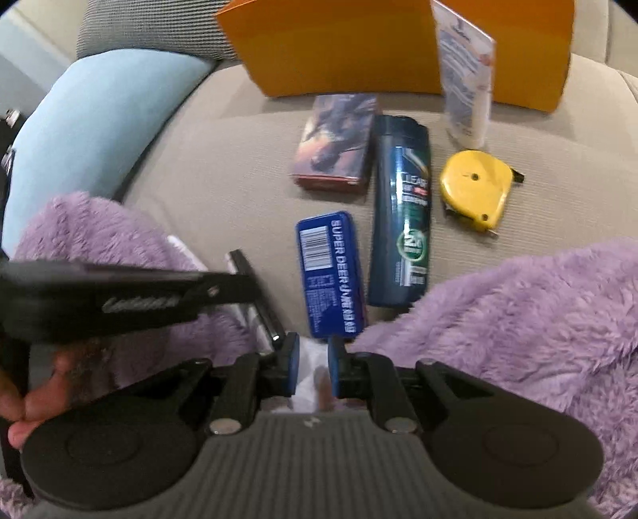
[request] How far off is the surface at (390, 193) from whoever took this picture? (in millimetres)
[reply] approximately 183 millimetres
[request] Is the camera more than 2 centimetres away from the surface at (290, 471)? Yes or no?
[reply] yes
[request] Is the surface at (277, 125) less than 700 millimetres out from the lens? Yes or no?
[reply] yes
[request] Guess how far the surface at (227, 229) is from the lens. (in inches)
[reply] approximately 11 inches
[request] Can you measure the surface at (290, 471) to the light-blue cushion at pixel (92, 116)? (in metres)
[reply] approximately 0.43 metres
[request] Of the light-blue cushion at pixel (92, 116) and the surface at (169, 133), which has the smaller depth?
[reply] the light-blue cushion at pixel (92, 116)
